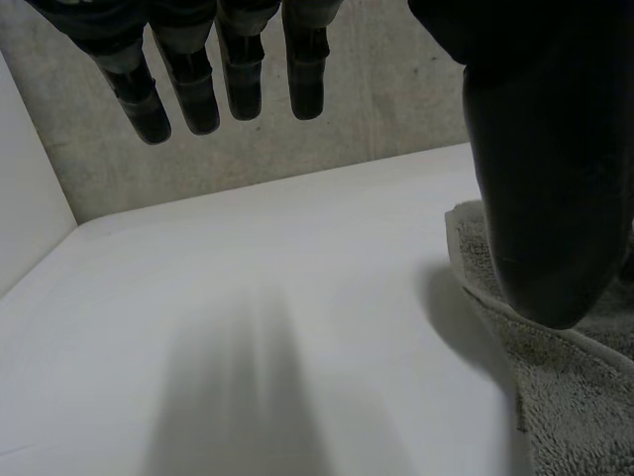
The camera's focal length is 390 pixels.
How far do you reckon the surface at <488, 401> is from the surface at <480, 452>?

3.4 cm.

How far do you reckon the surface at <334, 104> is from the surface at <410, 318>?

52.5 cm.

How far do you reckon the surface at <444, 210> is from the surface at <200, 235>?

32.1 cm.

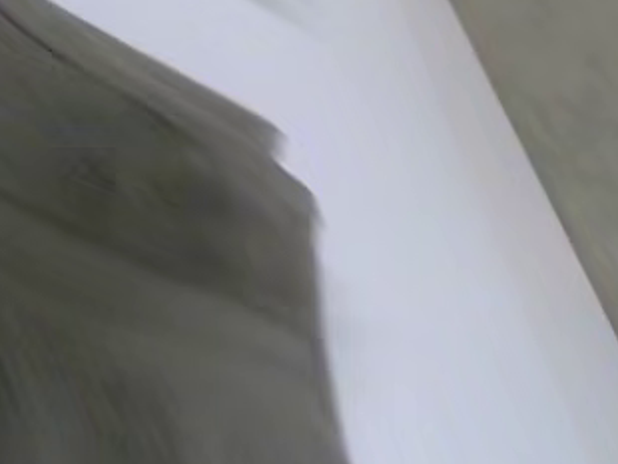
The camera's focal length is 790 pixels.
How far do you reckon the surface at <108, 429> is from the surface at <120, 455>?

0.7 cm.

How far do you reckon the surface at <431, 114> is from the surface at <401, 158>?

10.2 cm.

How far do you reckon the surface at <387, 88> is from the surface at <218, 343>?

29.8 cm.

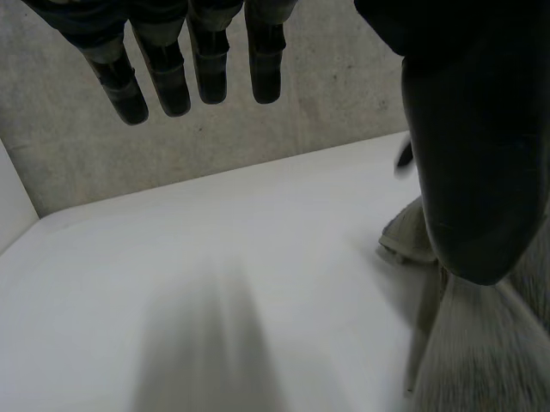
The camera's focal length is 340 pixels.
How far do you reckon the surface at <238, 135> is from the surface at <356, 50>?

31.4 cm.

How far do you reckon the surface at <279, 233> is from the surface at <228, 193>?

20.7 cm.

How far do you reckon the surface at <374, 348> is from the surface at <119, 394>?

17.9 cm.

